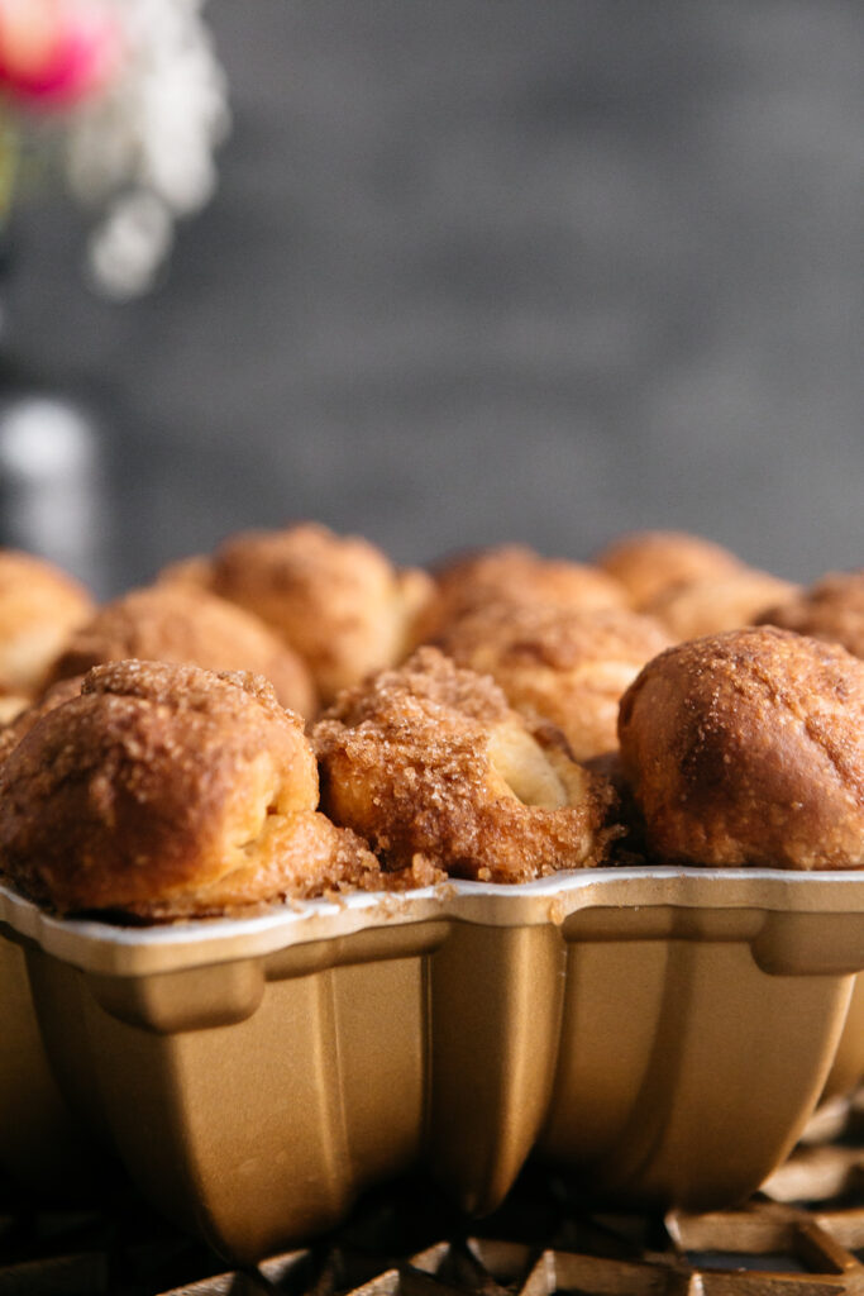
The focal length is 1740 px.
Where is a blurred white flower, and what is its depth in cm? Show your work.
Position in the image: (129, 246)
Opposite edges: (108, 294), (152, 194)
Size in the image = sqrt((152 - 108)^2 + (294 - 194)^2) = 109 px
True size ≈ 3.2 cm
Distance from the camera = focal length * true size / size in the image = 1740 * 3.2 / 109 = 51.1 cm
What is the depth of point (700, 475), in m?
0.58
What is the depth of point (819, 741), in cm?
22.5
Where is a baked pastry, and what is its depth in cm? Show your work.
Position in the image: (457, 777)
Opposite edges: (323, 718), (607, 843)
Size in the image = sqrt((607 - 323)^2 + (843 - 718)^2) = 310 px
True size ≈ 4.1 cm
Distance from the camera = focal length * true size / size in the image = 1740 * 4.1 / 310 = 23.0 cm
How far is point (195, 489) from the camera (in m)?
0.58
